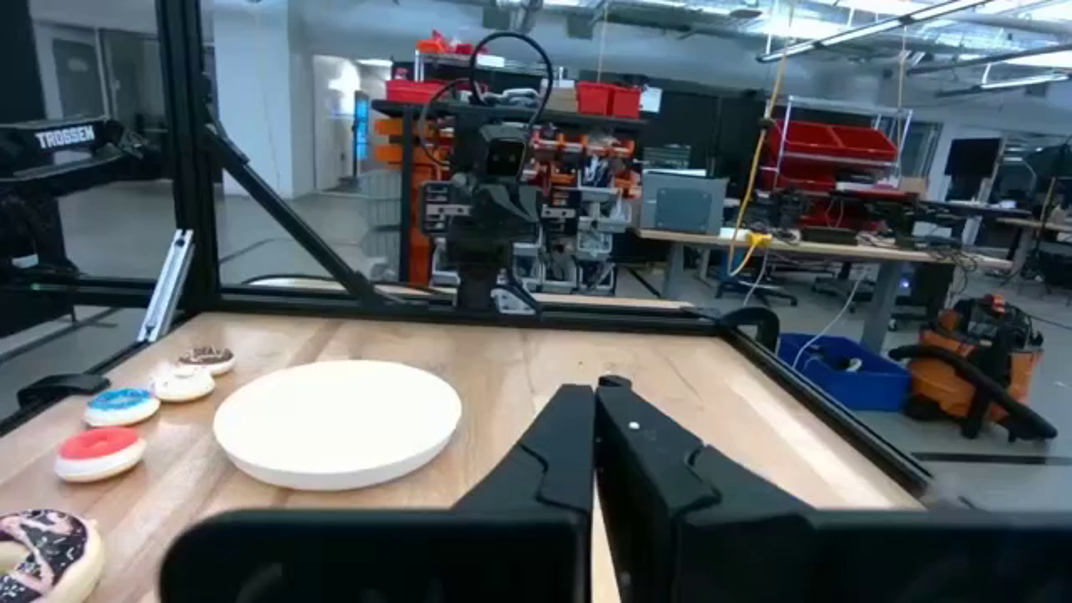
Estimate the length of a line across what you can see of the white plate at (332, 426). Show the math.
Physical size ≈ 18.0 cm
Opposite edges: (215, 425), (456, 425)
Size in the image = 456 - 215 = 241 px
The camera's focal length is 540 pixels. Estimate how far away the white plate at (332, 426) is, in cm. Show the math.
Depth = focal length × physical size / size in the image = 540 × 18.0 / 241 = 40.3 cm
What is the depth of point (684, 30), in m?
4.291
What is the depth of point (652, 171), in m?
2.199
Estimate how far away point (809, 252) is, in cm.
227.3
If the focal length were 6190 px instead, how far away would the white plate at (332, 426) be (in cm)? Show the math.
Depth = focal length × physical size / size in the image = 6190 × 18.0 / 241 = 462.3 cm
